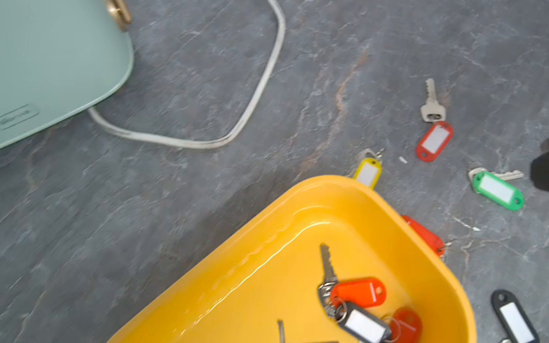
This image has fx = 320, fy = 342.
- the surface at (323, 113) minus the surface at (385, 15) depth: -2.1 in
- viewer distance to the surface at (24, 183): 12.9 in
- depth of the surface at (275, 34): 15.4 in
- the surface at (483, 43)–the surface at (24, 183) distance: 20.3 in
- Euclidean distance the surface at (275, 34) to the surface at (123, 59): 6.6 in
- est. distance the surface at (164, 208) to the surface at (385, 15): 13.1 in
